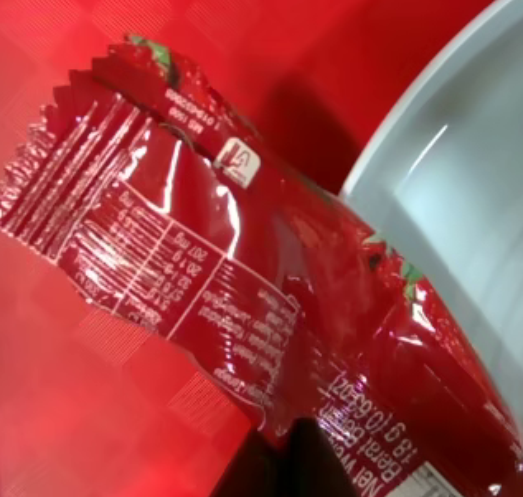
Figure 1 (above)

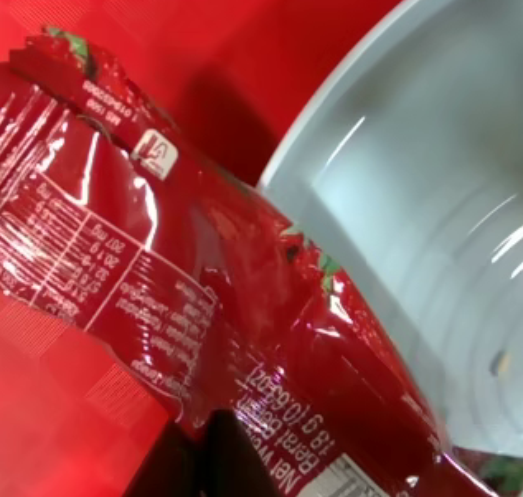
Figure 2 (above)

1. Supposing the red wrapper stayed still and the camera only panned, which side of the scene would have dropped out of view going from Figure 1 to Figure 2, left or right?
left
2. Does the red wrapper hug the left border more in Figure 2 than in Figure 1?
yes
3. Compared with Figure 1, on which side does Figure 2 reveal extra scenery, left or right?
right
